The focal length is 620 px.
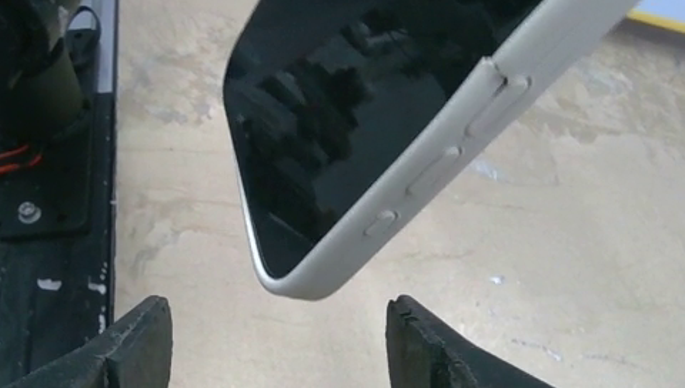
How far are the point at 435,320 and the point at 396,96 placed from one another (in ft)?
0.16

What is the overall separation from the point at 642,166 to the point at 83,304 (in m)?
0.38

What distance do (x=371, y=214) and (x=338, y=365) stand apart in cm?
24.2

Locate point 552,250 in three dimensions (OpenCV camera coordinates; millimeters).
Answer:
(128, 35, 393)

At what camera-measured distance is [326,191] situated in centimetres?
11.5

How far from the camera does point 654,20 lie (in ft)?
1.68

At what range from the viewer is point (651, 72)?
51.1 cm

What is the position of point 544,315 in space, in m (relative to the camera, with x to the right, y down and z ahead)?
(0.115, 0.070, 0.362)

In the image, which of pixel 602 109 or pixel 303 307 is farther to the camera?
pixel 602 109

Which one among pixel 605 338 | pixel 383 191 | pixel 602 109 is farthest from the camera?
pixel 602 109

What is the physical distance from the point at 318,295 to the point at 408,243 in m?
0.27

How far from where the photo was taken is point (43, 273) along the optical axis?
0.35m

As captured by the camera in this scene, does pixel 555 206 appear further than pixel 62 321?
Yes

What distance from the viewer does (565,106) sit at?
0.48 m

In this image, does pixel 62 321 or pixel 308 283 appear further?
pixel 62 321

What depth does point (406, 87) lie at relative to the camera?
0.10 m

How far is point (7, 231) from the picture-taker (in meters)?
0.36

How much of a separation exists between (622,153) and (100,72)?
1.261 ft

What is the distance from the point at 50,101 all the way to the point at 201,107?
10.9cm

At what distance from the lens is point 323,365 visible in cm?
33.1

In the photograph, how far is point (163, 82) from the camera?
46.7cm

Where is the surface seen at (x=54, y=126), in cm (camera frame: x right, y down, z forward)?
(-18.7, -4.4, 39.2)

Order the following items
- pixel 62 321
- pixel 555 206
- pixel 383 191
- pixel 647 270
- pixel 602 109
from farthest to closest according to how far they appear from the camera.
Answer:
pixel 602 109
pixel 555 206
pixel 647 270
pixel 62 321
pixel 383 191
